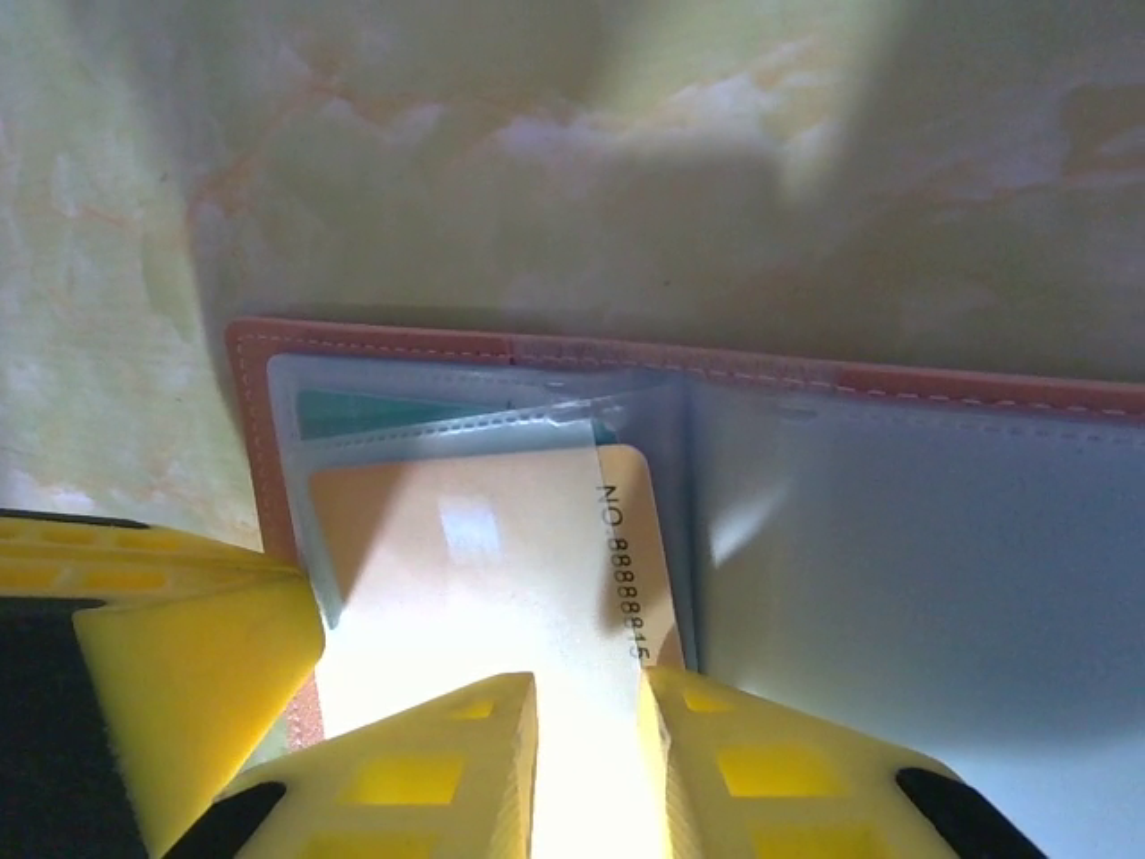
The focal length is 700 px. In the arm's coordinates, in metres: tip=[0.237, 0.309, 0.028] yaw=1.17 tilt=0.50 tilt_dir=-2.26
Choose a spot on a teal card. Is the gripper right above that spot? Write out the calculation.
Teal card: pixel (367, 416)
Spot straight below the gripper: (624, 658)
Offset right in the image ≈ -0.044 m
Offset up in the image ≈ 0.032 m
Image right, in the arm's axes = (cos(yaw), sin(yaw)) = (cos(1.17), sin(1.17)) = (0.390, 0.921)
Image up, in the arm's axes = (-sin(yaw), cos(yaw)) = (-0.921, 0.390)
Move = offset right × image right + offset up × image up = -0.044 × (0.390, 0.921) + 0.032 × (-0.921, 0.390) = (-0.047, -0.028) m
Goal = tip + move = (0.237, 0.309) + (-0.047, -0.028) = (0.190, 0.281) m
Length of the move = √((-0.047)² + (-0.028)²) = 0.055 m
Lined up (within 0.02 m)? 0.055 ≥ 0.02, so no
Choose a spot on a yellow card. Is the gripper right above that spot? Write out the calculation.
Yellow card: pixel (483, 573)
Spot straight below the gripper: (624, 658)
Offset right in the image ≈ -0.022 m
Offset up in the image ≈ 0.009 m
Image right, in the arm's axes = (cos(yaw), sin(yaw)) = (cos(1.17), sin(1.17)) = (0.390, 0.921)
Image up, in the arm's axes = (-sin(yaw), cos(yaw)) = (-0.921, 0.390)
Move = offset right × image right + offset up × image up = -0.022 × (0.390, 0.921) + 0.009 × (-0.921, 0.390) = (-0.017, -0.017) m
Goal = tip + move = (0.237, 0.309) + (-0.017, -0.017) = (0.220, 0.292) m
Length of the move = √((-0.017)² + (-0.017)²) = 0.024 m
Lined up (within 0.02 m)? 0.024 ≥ 0.02, so no
